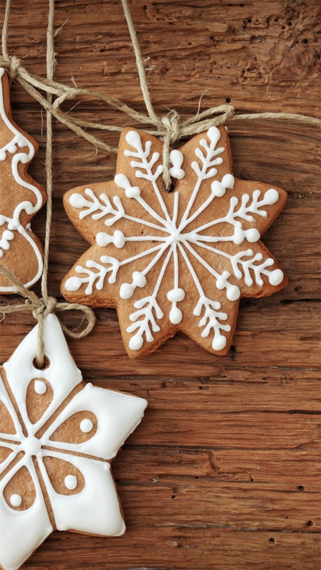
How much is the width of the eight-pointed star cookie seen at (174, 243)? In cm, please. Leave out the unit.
8.1
